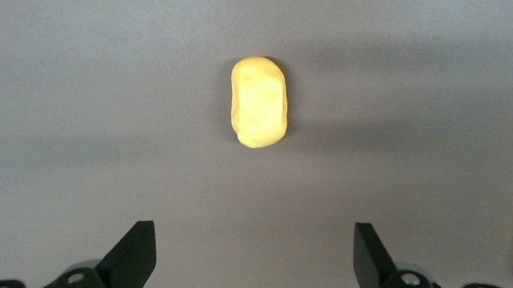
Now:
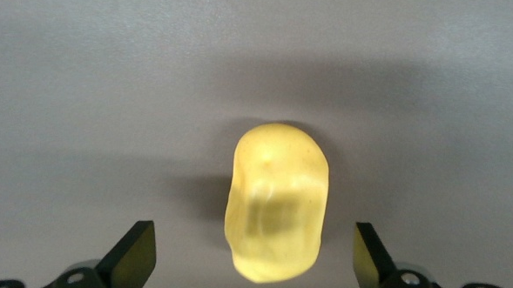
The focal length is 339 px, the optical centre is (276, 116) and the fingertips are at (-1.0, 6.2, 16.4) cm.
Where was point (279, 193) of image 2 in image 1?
[255, 91]
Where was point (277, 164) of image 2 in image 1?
[252, 75]
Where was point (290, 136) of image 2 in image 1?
[259, 60]
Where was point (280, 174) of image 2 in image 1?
[254, 81]
